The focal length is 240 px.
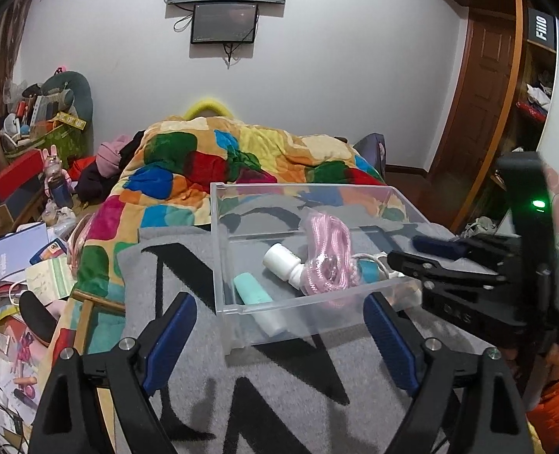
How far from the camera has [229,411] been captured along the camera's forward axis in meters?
0.141

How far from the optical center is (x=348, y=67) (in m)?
1.416

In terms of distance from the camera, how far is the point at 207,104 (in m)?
1.397

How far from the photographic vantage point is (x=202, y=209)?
59.1cm

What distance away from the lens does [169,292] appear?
220 mm

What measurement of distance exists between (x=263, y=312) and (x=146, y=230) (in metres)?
0.391

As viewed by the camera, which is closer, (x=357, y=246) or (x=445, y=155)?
(x=357, y=246)

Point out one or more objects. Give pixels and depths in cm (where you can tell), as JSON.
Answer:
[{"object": "patchwork quilt", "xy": [222, 162], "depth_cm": 69.1}, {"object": "clear plastic bin", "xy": [218, 252]}, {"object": "mint tube", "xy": [251, 288], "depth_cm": 22.3}, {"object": "monitor", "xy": [224, 18]}, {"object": "pink coiled cord", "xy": [327, 248]}, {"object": "white bottle", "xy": [282, 260], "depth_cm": 23.9}]

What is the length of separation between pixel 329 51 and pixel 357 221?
158.5 cm

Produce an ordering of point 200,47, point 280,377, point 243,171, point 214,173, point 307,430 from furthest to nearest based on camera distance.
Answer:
1. point 200,47
2. point 243,171
3. point 214,173
4. point 280,377
5. point 307,430

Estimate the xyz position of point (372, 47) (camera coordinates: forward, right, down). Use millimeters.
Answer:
(1311, 694, -1354)

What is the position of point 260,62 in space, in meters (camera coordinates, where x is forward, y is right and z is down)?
(1.299, -0.129, -1.090)

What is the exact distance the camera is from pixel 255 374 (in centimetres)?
17.0

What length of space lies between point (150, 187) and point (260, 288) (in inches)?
18.77

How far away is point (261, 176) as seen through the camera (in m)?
0.744

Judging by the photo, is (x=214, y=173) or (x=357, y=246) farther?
(x=214, y=173)

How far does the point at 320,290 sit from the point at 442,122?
2533mm

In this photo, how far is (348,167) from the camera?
2.561 feet
